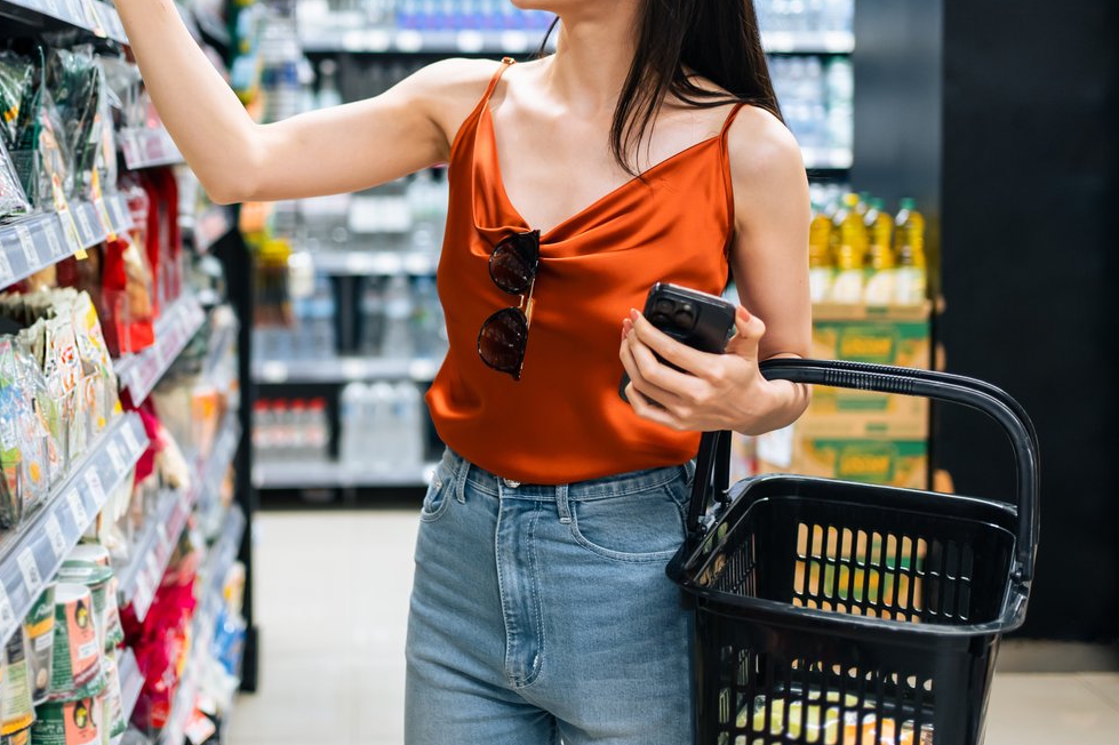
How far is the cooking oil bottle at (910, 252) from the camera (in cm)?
369.3
